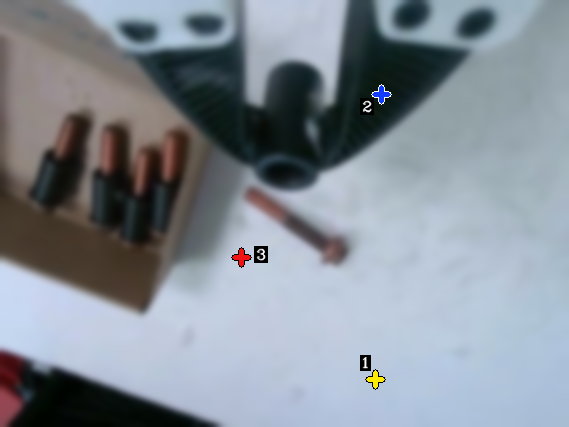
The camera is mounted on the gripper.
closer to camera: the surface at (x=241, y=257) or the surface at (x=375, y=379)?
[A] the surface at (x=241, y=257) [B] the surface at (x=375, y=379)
A
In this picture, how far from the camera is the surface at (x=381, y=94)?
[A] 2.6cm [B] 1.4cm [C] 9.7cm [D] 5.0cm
C
